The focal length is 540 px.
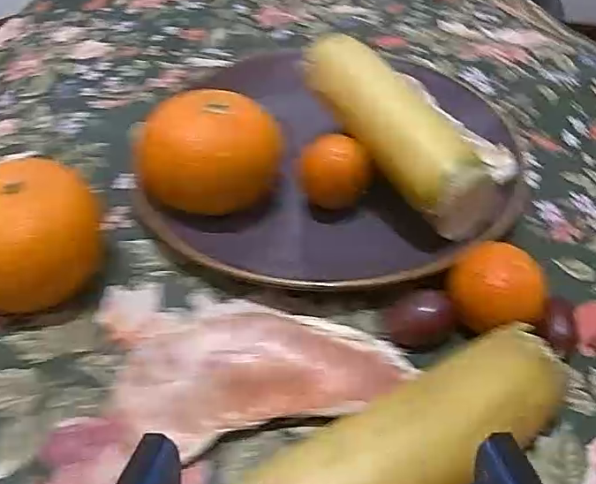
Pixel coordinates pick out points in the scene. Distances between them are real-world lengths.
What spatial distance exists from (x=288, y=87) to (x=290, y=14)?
23.2 cm

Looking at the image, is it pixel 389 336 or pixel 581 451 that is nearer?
pixel 581 451

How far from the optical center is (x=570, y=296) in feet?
0.68

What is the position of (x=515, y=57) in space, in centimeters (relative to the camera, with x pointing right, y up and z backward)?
(15.9, 14.1, -36.7)

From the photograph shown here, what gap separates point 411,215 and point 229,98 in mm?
97

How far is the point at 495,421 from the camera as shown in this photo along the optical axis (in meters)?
0.14

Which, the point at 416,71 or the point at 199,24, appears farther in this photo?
the point at 199,24

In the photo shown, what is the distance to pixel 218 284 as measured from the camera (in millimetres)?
218

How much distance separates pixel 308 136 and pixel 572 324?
0.17 m

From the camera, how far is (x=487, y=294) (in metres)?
0.18

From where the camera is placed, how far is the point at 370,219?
0.805 ft

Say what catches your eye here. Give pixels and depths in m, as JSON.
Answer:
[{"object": "pomelo segment", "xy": [242, 361], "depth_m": 0.171}, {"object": "dark plate", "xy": [293, 255], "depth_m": 0.224}]

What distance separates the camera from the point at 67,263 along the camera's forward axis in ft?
0.65

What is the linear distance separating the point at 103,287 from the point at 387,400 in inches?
5.34

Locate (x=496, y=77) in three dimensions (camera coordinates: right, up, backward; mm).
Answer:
(133, 115, -342)

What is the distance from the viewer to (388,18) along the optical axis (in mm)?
474

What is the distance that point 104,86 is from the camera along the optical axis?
421 mm

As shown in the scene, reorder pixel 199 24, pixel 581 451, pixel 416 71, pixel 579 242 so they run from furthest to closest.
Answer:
pixel 199 24, pixel 416 71, pixel 579 242, pixel 581 451
